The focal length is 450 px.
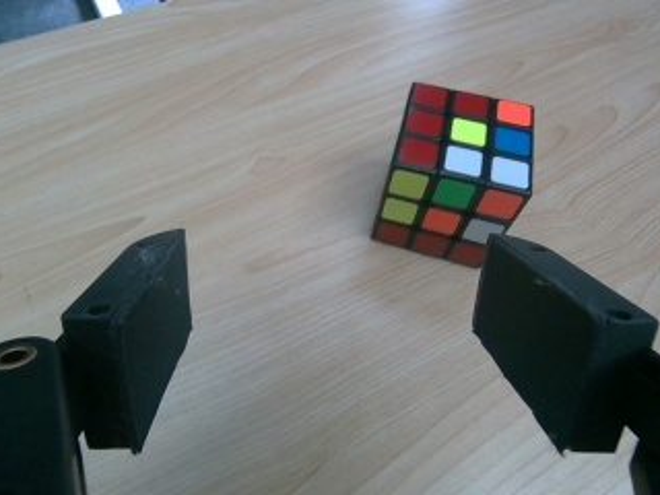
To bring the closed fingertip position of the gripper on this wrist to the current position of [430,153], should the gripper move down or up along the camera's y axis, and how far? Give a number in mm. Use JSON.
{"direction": "up", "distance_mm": 46}

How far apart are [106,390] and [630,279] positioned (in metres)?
0.244

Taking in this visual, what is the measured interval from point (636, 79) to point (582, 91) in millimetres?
43

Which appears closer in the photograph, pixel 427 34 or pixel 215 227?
pixel 215 227

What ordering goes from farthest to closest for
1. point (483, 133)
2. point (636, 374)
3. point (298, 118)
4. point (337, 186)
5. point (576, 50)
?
point (576, 50) > point (298, 118) > point (337, 186) > point (483, 133) > point (636, 374)

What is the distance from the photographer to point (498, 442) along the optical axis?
0.183 metres

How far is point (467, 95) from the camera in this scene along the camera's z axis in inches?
8.24

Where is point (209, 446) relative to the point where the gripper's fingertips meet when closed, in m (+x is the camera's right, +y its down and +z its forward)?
(-0.048, 0.071, 0.058)

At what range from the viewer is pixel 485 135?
7.71 inches

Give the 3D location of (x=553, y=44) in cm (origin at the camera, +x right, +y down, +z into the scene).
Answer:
(16.1, -14.7, 33.6)

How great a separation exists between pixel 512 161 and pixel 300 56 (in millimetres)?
183

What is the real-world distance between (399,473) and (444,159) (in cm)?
12.4

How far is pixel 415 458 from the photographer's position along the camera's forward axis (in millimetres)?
177

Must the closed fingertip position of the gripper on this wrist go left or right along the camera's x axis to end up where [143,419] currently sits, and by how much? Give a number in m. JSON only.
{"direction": "left", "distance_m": 0.031}

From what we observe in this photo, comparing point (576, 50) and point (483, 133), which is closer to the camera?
point (483, 133)

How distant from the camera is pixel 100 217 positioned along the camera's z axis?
226mm

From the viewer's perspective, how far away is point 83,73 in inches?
11.31

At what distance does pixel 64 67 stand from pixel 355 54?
200 millimetres

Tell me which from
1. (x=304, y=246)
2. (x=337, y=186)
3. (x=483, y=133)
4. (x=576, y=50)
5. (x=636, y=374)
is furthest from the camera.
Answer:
(x=576, y=50)

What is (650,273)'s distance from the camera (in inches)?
9.17

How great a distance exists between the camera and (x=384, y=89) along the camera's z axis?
29.7cm

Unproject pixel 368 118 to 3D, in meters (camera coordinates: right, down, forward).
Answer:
(0.023, -0.080, 0.280)

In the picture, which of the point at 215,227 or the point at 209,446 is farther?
the point at 215,227

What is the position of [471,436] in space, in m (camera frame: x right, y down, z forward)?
(0.056, 0.075, 0.183)

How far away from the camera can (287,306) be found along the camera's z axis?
0.680 feet

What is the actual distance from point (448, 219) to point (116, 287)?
157 mm

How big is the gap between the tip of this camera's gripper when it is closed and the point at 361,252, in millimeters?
114
